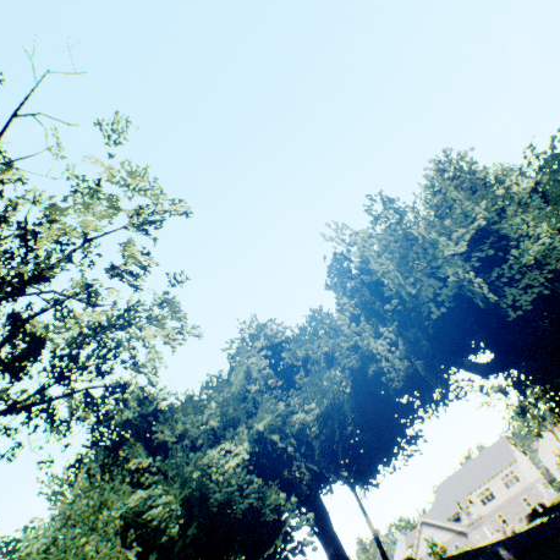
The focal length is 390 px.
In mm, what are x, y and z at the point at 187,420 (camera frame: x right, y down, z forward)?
(-7359, 11467, 33243)

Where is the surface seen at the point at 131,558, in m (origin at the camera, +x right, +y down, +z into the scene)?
(-9.60, 18.33, 27.35)

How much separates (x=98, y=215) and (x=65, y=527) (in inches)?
952

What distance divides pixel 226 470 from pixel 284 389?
19.1 metres

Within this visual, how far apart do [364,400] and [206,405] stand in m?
15.1

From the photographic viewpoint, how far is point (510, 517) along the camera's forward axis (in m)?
60.5

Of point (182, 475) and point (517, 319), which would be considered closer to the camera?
point (517, 319)

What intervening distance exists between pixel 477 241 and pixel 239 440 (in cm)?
2253

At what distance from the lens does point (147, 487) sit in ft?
112

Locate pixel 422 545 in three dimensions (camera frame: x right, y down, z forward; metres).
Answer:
(22.09, 40.81, 59.32)

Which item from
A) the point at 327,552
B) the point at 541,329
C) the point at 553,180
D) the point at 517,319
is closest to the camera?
the point at 553,180

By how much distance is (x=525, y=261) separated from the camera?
728 inches

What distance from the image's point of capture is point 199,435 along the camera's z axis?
113ft

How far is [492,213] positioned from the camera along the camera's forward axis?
1806cm

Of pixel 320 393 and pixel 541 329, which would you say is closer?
pixel 541 329

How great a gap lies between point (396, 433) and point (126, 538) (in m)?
25.0

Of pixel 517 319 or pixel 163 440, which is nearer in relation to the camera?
pixel 517 319

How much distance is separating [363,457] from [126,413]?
883 inches

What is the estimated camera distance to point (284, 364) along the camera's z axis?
47.4 metres

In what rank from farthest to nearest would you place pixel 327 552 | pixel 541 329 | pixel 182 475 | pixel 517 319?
pixel 327 552
pixel 541 329
pixel 182 475
pixel 517 319

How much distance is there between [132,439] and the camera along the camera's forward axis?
33782mm

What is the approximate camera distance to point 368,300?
2810cm

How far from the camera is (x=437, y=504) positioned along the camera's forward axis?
229 ft
